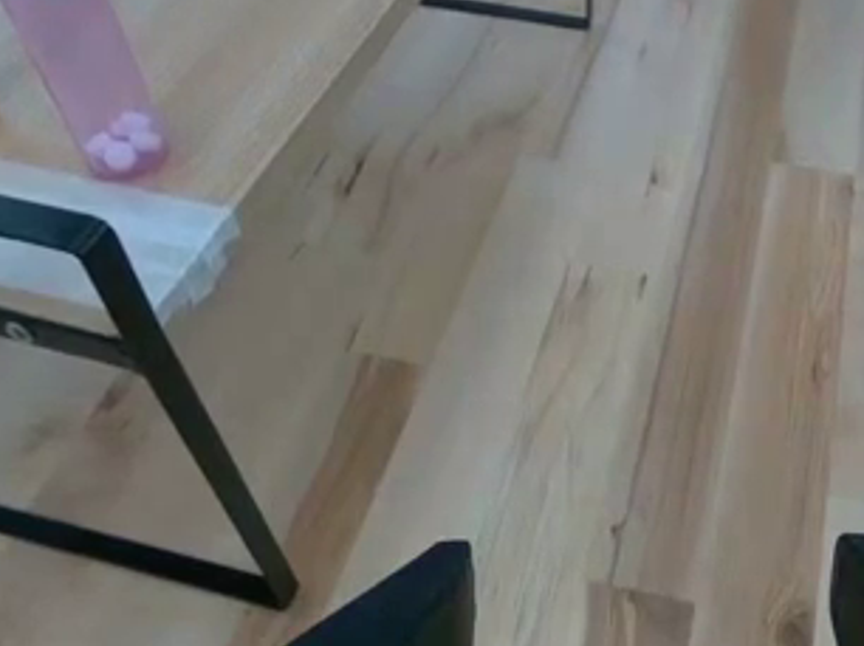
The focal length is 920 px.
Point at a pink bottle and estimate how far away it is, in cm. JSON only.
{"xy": [69, 38], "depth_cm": 22.2}
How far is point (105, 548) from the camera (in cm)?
35.0
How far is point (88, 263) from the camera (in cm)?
19.5
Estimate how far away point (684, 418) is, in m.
0.389
